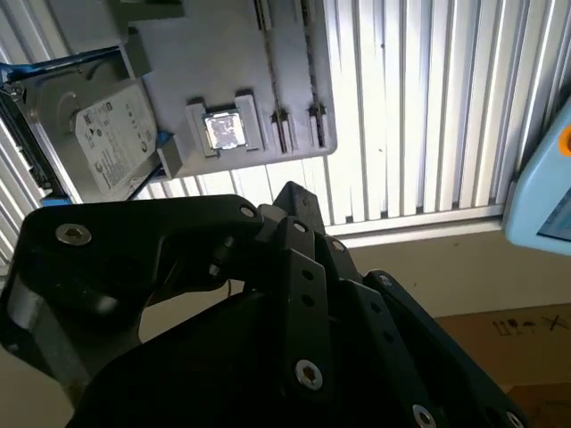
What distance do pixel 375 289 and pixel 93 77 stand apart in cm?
25.0

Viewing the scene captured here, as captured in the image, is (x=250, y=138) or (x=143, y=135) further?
(x=250, y=138)

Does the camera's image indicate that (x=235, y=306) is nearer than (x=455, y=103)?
Yes

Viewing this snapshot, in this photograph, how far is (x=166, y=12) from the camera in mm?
256

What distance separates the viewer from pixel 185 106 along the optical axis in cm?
32.6

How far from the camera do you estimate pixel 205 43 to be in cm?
30.5

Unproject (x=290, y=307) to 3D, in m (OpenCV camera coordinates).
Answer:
(0.001, 0.020, 0.076)

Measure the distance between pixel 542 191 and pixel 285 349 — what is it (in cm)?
38.2

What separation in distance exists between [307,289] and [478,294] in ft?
4.27

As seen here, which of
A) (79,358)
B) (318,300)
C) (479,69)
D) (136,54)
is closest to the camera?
(79,358)

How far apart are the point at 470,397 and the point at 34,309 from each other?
93mm

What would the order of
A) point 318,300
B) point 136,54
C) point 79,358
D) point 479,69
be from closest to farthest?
1. point 79,358
2. point 318,300
3. point 136,54
4. point 479,69

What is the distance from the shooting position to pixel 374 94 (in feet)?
1.10

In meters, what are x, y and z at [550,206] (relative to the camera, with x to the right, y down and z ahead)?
(0.271, -0.007, 0.355)

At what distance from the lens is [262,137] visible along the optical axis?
13.53 inches

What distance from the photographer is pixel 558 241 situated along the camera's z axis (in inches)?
14.69

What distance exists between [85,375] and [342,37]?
0.32 m

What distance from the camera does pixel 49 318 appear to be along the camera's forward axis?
67 mm

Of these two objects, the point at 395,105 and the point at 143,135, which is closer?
the point at 143,135

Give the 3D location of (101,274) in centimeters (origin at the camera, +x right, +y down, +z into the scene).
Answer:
(-3.5, 1.2, 6.7)

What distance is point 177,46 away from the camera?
1.008ft

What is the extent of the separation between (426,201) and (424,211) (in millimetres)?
14

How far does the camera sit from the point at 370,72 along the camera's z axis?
0.32 meters
